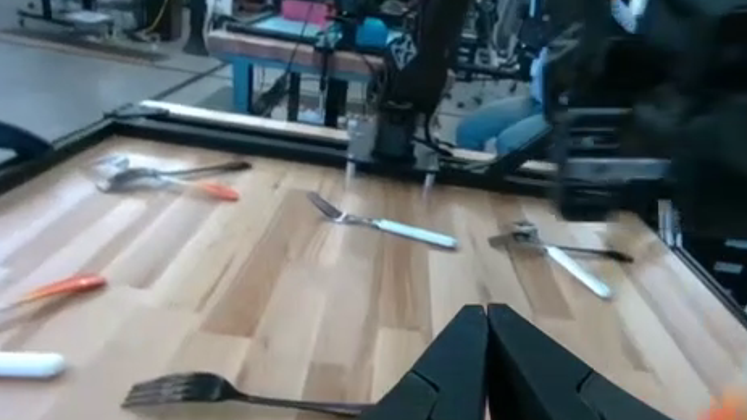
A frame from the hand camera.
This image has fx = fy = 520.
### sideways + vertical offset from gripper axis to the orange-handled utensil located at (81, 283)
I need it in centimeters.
The sideways and vertical offset from the gripper's axis to the orange-handled utensil located at (81, 283) is 28.0 centimeters left and 10.8 centimeters down.

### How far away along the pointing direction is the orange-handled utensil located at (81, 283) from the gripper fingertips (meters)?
Approximately 0.254 meters.

